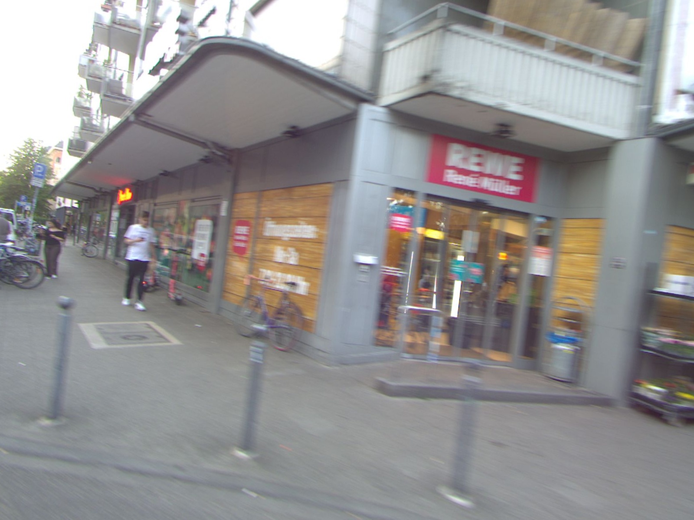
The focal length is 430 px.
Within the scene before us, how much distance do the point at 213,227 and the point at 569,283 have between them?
7.41m

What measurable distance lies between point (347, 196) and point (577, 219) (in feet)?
11.4

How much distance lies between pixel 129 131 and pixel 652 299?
10.1 metres

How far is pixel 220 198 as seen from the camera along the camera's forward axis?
9.80 m

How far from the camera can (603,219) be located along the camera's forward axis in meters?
5.95

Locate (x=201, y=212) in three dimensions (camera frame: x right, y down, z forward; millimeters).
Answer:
(-3550, -1119, 10668)

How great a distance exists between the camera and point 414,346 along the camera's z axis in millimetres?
6975

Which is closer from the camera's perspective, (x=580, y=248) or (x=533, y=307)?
(x=580, y=248)

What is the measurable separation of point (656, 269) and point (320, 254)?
4.50m

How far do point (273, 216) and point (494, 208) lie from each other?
12.2 ft

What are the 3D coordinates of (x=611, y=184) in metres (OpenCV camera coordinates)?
(3.70, -1.01, 5.86)

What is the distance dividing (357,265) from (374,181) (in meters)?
1.12

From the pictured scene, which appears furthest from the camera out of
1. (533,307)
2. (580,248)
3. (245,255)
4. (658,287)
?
(245,255)

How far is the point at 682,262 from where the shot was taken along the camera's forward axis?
5.68 m

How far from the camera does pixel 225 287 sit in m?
8.96

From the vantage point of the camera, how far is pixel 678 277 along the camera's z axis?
5.16 metres

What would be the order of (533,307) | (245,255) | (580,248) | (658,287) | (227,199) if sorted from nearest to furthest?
(658,287)
(580,248)
(533,307)
(245,255)
(227,199)

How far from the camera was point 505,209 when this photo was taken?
20.8 feet

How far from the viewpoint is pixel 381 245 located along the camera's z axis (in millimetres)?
5870

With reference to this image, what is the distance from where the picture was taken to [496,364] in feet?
21.0

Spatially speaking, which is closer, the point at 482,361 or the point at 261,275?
the point at 482,361

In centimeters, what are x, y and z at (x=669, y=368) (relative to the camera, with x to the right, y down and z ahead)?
(439, 143, 561)

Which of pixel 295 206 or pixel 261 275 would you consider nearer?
pixel 295 206
